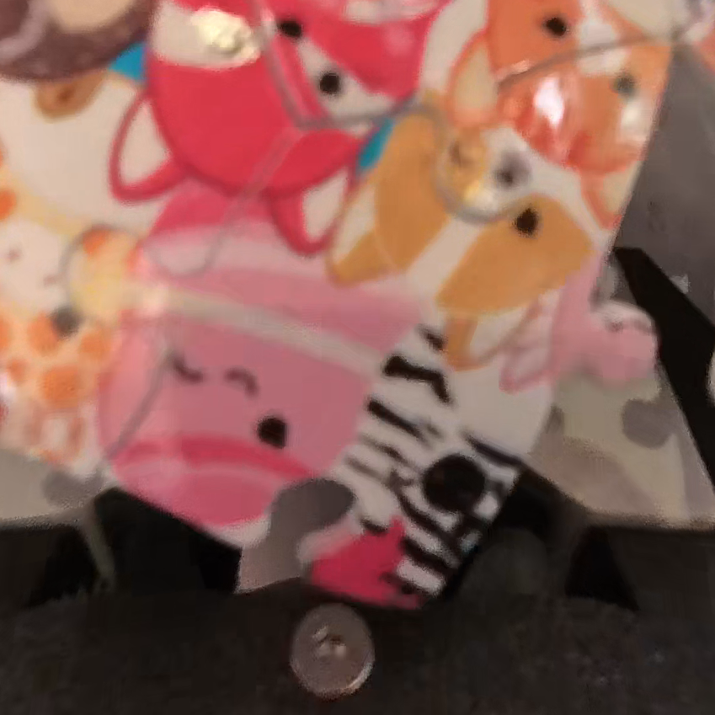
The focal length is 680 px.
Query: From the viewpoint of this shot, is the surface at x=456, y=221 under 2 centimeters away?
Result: No.
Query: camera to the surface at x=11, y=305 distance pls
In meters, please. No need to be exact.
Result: I'd say 0.04 meters.
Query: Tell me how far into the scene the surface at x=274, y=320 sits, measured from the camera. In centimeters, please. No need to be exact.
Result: About 4 centimeters from the camera.
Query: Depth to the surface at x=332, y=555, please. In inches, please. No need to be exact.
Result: I'd estimate 2 inches.
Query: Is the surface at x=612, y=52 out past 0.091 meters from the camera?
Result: No.
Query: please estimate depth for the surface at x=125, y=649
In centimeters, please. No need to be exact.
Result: It's 6 centimeters away.
